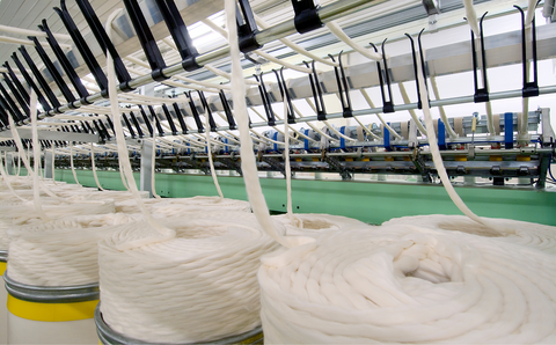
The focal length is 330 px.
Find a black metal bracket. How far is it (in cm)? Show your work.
Pixel: (534, 83)
Endpoints: (520, 7), (532, 96)
Size in pixels = √((532 - 520)² + (96 - 7)²) = 90 px
Real size ≈ 30.7 cm
Distance = focal length × real size / size in pixels = 330 × 30.7 / 90 = 112.6 cm
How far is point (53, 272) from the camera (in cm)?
98.6
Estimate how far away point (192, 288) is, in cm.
72.3
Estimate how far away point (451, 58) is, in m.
1.237
